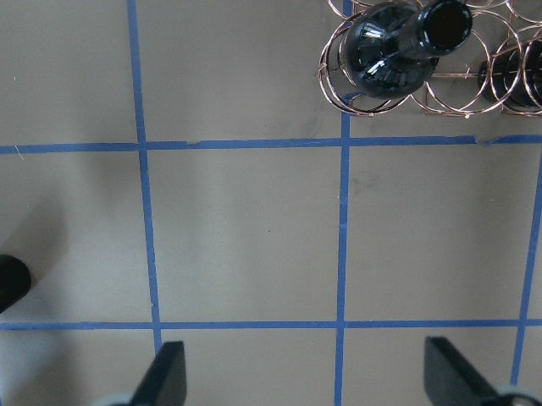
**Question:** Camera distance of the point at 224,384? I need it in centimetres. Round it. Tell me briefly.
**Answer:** Maybe 54 centimetres.

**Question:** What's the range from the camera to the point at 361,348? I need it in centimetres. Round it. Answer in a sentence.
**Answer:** I'd estimate 52 centimetres.

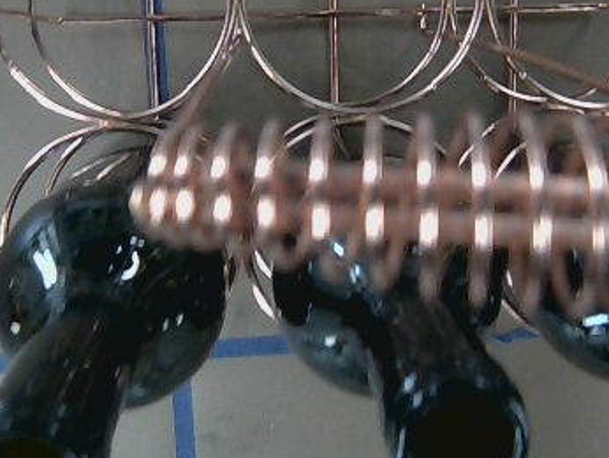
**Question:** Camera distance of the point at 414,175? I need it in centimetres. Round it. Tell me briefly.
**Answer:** Maybe 17 centimetres.

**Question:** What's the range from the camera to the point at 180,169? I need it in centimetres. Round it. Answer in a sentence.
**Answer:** I'd estimate 17 centimetres.

